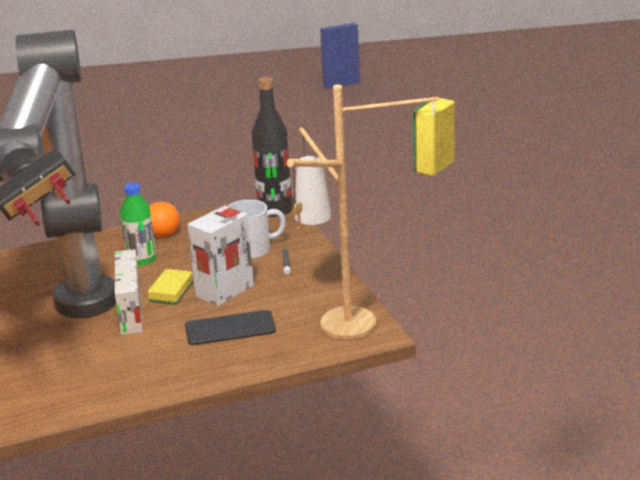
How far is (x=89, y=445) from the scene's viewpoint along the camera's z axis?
2977 millimetres

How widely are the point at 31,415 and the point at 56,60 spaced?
60.8 cm

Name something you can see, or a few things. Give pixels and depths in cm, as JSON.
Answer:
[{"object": "box", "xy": [221, 255], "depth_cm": 222.4}]

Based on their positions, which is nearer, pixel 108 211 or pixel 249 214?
pixel 249 214

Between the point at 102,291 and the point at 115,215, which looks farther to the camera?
the point at 115,215

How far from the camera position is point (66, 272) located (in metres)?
2.230

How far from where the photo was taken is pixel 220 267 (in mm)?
2232

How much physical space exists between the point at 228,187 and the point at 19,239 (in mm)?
759

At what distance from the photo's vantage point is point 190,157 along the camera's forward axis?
14.893 ft

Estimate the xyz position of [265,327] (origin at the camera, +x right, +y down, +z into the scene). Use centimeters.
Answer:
(-9.9, 15.9, 216.6)

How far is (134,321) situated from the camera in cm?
217.5

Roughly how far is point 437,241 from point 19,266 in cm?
171.8

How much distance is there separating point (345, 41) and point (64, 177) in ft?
10.737

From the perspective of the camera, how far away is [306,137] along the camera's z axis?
6.986 feet

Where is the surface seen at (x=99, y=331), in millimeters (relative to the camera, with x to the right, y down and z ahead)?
(-406, 169, 2198)

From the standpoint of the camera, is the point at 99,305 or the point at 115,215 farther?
the point at 115,215

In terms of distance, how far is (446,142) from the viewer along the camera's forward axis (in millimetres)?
2024

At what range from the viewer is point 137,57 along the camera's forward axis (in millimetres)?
5550
